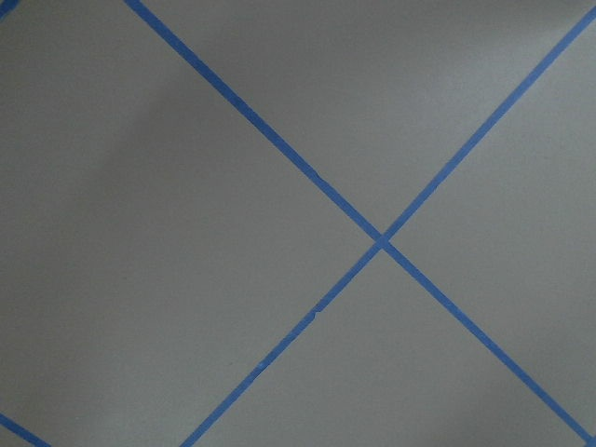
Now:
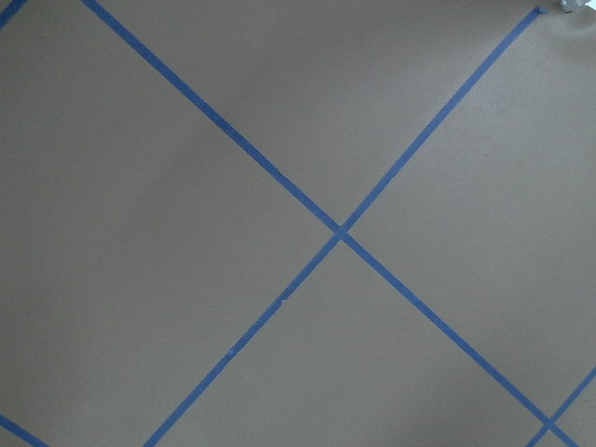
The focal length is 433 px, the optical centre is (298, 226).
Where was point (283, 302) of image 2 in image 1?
[317, 314]
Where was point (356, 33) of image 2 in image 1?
[408, 18]
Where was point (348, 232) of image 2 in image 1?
[390, 240]
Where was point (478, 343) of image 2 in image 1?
[523, 359]
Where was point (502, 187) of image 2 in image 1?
[560, 193]
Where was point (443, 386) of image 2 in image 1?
[483, 403]
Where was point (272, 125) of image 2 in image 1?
[311, 122]
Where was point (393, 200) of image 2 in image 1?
[440, 206]
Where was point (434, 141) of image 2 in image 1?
[489, 141]
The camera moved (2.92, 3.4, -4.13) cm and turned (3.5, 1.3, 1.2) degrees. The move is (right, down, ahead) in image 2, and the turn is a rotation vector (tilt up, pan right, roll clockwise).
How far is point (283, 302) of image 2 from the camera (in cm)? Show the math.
Same point in image 1: (317, 314)
Lens distortion: small
With the camera's turn undone = (317, 314) rotated by (-3.5, -1.3, -1.2) degrees = (310, 342)
Shift in y = 342 − 302 = 40 px
Pixels from centre = 342 − 226 = 116 px
Depth = (focal length × move down − pixels from centre × move ahead) ÷ shift = (433 × 3.4 − 116 × (-4.13)) ÷ 40 = (1472.2 − (-479.08)) ÷ 40 = 1951.28 ÷ 40 = 48.8 cm
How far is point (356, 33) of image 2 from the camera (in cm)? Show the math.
Same point in image 1: (408, 18)
Lens distortion: small
With the camera's turn undone = (408, 18) rotated by (-3.5, -1.3, -1.2) degrees = (391, 49)
Shift in x = 391 − 356 = 35 px
Pixels from centre = 391 − 298 = 93 px
Depth = (focal length × move right − pixels from centre × move ahead) ÷ shift = (433 × 2.92 − 93 × (-4.13)) ÷ 35 = (1264.36 − (-384.09)) ÷ 35 = 1648.45 ÷ 35 = 47.1 cm
